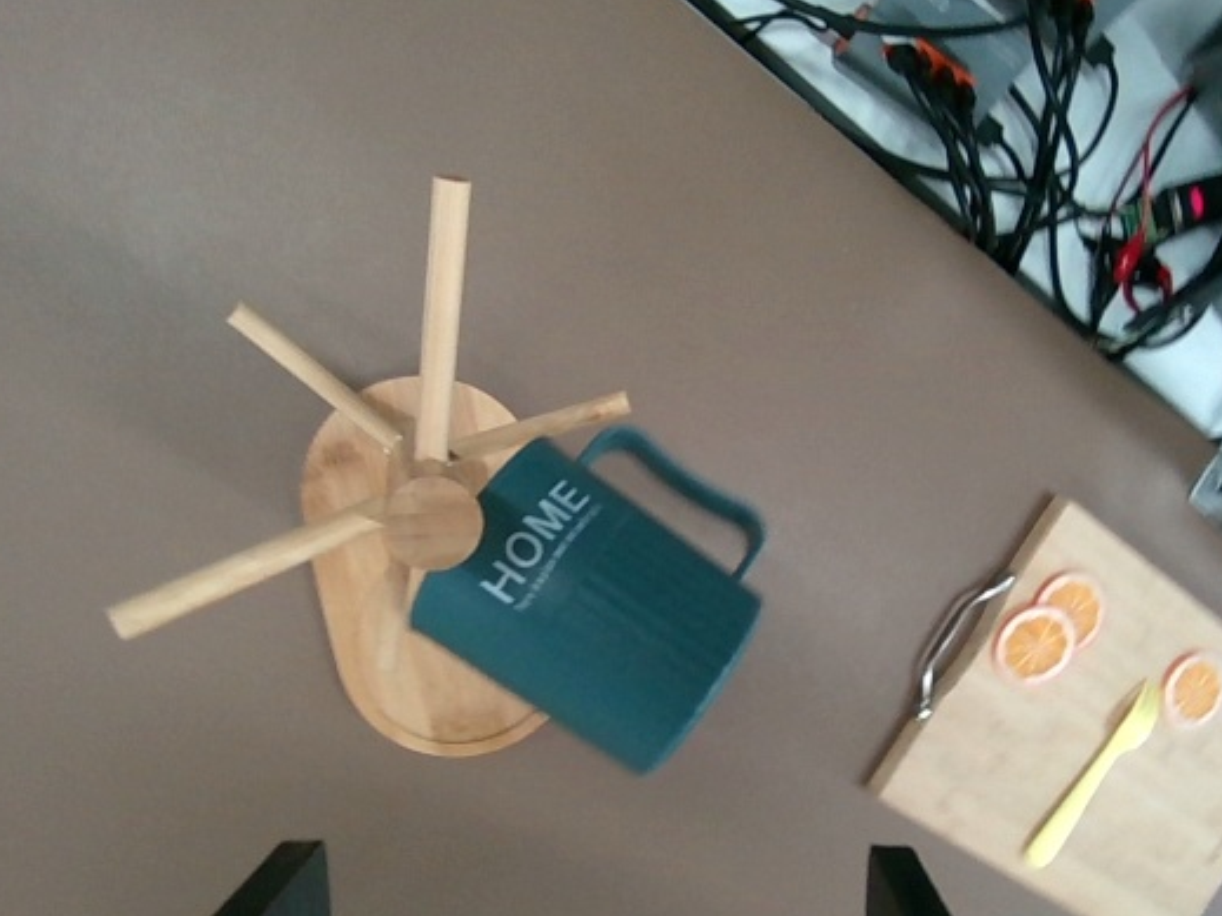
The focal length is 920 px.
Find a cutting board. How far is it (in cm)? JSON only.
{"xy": [980, 768], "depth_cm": 63.2}
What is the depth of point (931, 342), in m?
0.578
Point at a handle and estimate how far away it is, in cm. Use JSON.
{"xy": [625, 439], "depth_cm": 53.5}
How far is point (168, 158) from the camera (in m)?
0.444
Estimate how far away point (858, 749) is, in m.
0.621
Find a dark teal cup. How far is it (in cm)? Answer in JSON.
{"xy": [587, 608], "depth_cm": 28.5}
